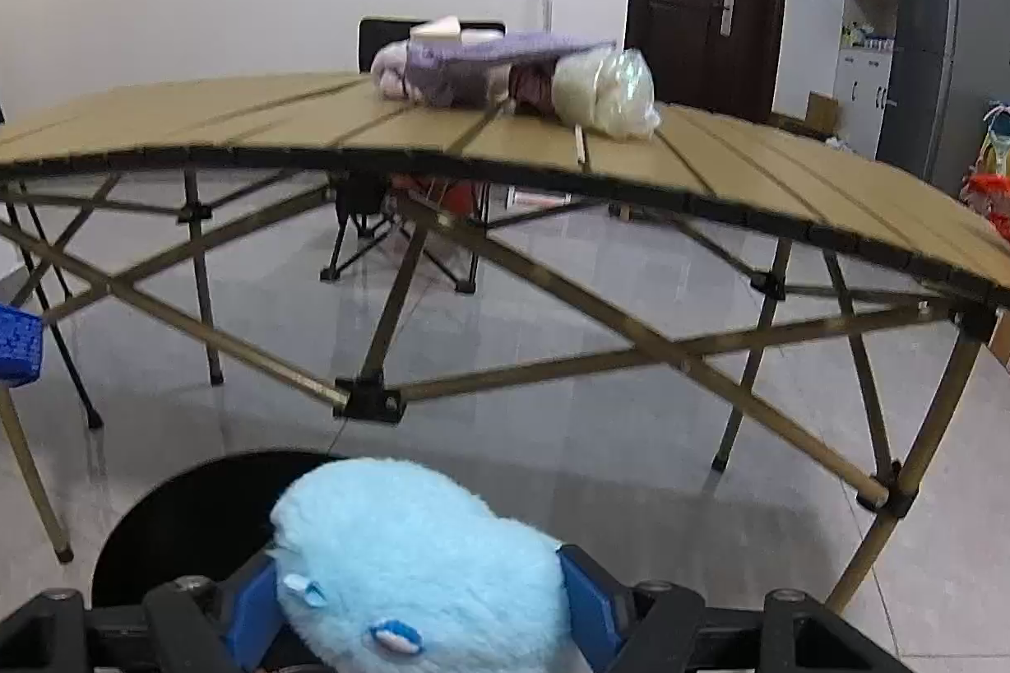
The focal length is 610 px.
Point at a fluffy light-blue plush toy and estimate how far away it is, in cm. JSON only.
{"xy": [403, 580], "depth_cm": 11.7}
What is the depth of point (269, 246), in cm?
154.9
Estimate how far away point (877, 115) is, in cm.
250.5
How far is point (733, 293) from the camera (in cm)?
145.2
